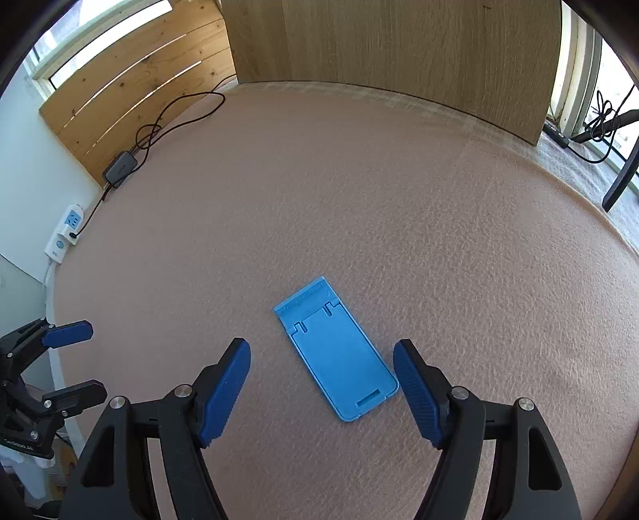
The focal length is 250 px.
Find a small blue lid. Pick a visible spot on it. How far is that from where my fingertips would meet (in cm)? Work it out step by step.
Where the fingertips would meet: at (322, 345), depth ≈ 12.9 cm
Small blue lid: at (342, 360), depth ≈ 12.6 cm
Forward = object depth − fingertip depth = 12.6 − 12.9 = -0.3 cm
Right of the fingertips ≈ 1.1 cm
Down from the fingertips ≈ 0.7 cm
Distance = √(forward² + right² + down²) = √((-0.3)² + 1.1² + 0.7²) = 1.3 cm
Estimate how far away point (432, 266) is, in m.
0.141
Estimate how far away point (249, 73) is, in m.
0.352
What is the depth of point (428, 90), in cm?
21.7
